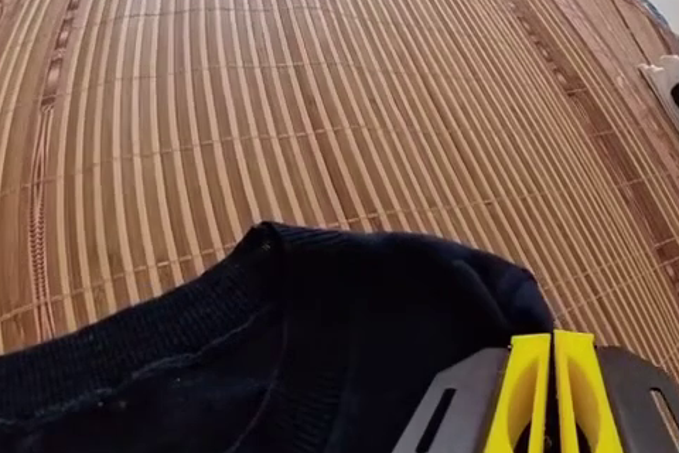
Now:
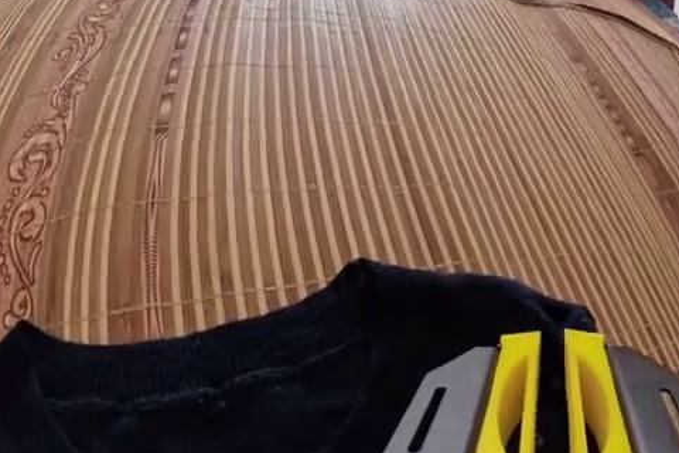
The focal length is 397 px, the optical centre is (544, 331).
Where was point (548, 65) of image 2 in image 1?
[474, 1]
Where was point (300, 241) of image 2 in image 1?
[194, 205]
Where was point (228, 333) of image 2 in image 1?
[121, 322]
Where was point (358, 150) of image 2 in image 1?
[259, 97]
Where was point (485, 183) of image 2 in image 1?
[403, 125]
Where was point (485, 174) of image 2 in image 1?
[403, 116]
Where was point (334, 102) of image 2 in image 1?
[234, 47]
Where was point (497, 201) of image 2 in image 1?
[416, 144]
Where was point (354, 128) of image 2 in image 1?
[255, 72]
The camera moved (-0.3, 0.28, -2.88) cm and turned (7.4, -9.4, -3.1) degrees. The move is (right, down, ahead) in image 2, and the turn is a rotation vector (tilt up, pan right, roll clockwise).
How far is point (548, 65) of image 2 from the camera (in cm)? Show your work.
In image 1: (474, 1)
Lens distortion: too large to triangulate
Depth by eye ≈ 54.5 cm
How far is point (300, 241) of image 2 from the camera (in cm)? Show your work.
In image 1: (194, 205)
Lens distortion: too large to triangulate
Depth by eye ≈ 24.7 cm
